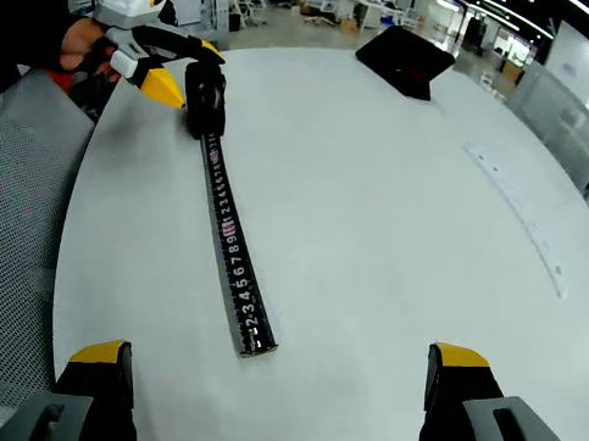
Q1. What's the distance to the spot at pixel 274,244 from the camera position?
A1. ~0.218 meters

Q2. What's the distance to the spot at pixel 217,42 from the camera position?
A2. ~0.946 meters

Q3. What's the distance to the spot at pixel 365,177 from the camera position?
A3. ~0.274 meters

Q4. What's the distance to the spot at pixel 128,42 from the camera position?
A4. ~0.176 meters

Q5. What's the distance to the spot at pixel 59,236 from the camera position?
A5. ~0.215 meters

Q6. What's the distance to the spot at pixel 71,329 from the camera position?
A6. ~0.143 meters

